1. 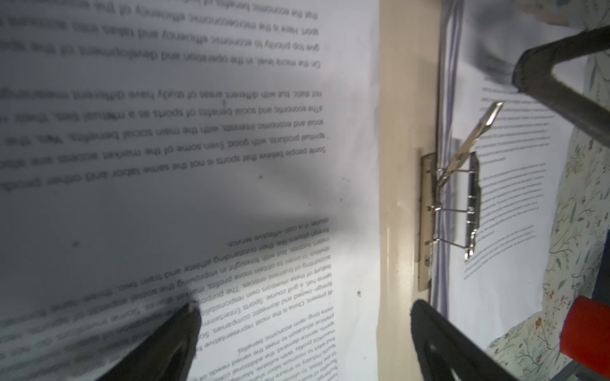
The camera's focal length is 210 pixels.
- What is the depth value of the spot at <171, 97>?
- about 8.1 centimetres
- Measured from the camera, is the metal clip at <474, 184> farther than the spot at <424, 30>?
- yes
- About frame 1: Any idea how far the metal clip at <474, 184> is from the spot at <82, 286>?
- about 24.1 centimetres
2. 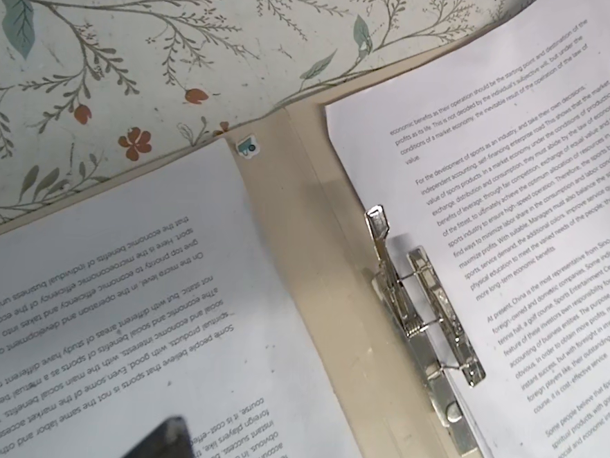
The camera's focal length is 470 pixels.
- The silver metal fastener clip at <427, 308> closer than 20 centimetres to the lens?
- no
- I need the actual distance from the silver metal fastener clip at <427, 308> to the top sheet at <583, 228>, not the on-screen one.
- about 11.2 centimetres
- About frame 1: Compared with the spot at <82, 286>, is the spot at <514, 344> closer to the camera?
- no
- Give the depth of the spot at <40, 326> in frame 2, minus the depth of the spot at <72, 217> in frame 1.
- 18.9 centimetres
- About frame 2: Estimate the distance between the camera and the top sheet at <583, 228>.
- about 26.0 centimetres
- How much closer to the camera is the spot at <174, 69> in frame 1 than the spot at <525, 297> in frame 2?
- 17.4 centimetres
